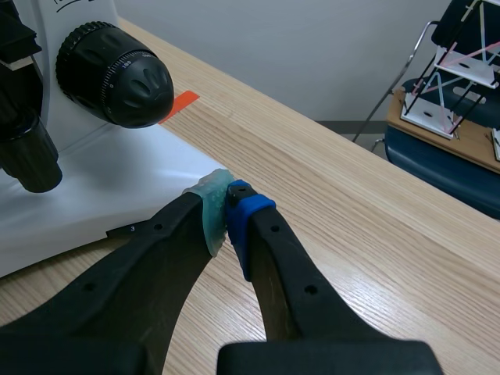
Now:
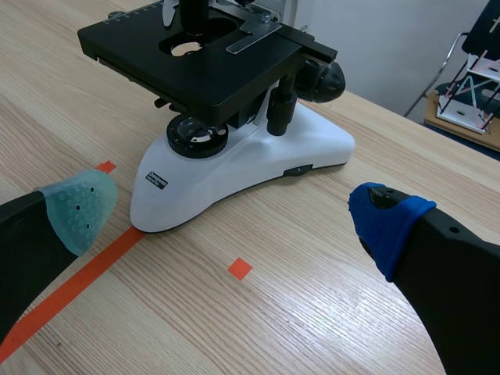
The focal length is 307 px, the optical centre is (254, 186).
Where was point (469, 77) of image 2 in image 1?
[437, 74]
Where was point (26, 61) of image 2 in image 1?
out of view
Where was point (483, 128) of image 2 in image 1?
[451, 133]
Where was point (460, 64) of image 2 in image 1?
[429, 57]
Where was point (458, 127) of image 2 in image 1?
[424, 131]
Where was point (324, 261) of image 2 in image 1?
out of view
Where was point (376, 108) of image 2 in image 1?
[296, 118]
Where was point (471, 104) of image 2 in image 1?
[439, 104]
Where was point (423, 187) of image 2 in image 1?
[341, 246]
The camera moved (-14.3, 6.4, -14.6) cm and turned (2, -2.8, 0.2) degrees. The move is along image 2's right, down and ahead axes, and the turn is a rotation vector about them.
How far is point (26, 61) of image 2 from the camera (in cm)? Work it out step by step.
Match in image 1: out of view, so can't triangulate
Depth by eye ≈ 50.5 cm
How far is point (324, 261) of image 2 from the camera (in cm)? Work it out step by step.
Match in image 1: out of view, so can't triangulate
Depth by eye ≈ 34.2 cm
